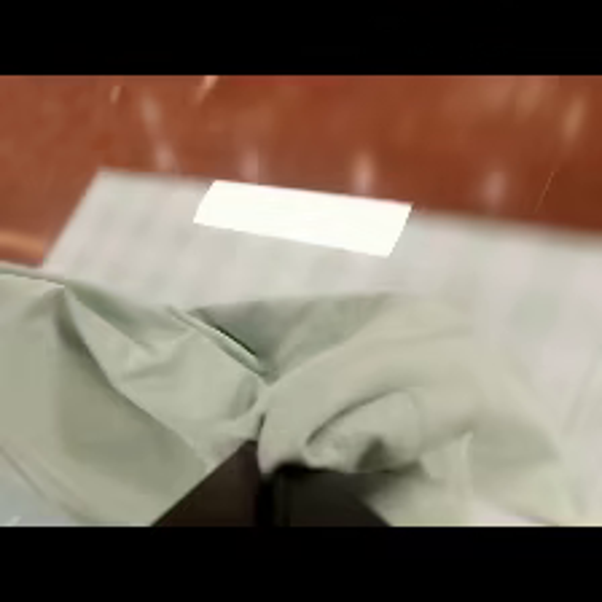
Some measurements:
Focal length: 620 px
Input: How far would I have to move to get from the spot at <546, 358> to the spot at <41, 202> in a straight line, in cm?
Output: 80.6
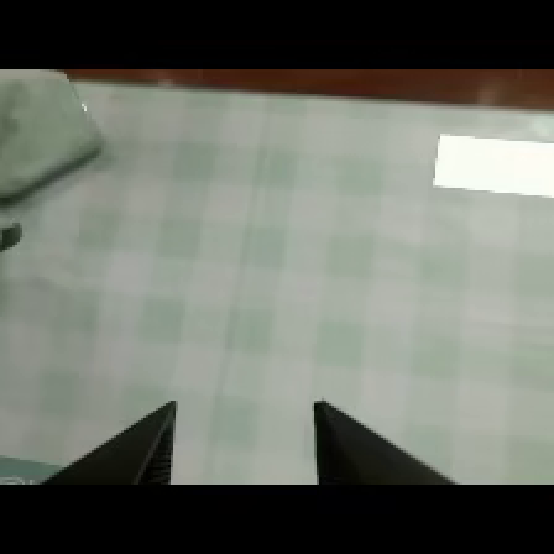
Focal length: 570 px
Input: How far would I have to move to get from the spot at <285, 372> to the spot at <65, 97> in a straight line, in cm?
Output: 36.3
